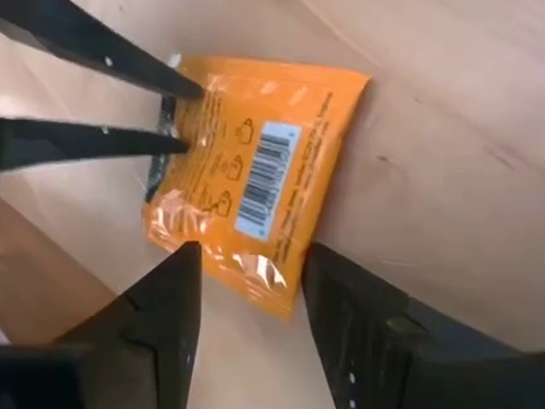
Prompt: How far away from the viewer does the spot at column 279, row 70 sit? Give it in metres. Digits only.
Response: 0.106

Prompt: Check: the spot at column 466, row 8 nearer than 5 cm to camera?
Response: no

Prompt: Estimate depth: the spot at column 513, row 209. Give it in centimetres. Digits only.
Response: 7.9

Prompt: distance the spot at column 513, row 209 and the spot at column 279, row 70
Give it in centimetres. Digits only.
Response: 6.0

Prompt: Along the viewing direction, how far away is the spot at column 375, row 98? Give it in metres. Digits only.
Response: 0.092

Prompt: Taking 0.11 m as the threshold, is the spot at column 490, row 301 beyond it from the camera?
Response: no

